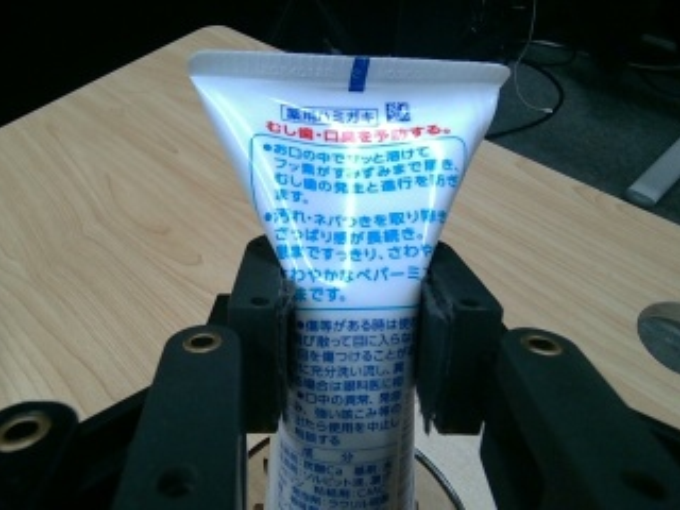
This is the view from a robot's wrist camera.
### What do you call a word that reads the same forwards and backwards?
It's called a palindrome.

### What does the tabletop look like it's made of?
Light wood or wood-look laminate

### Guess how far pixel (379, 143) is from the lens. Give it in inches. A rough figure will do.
Around 3 inches.

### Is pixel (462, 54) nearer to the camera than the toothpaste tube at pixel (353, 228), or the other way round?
The toothpaste tube at pixel (353, 228) sits closer.

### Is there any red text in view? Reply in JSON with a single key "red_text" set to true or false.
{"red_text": true}

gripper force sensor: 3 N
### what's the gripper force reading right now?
The gripper force sensor reads 3 N.

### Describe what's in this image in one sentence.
A black two-jaw gripper is holding a white toothpaste tube with blue and red Japanese text, with a light wood-look tabletop behind it.

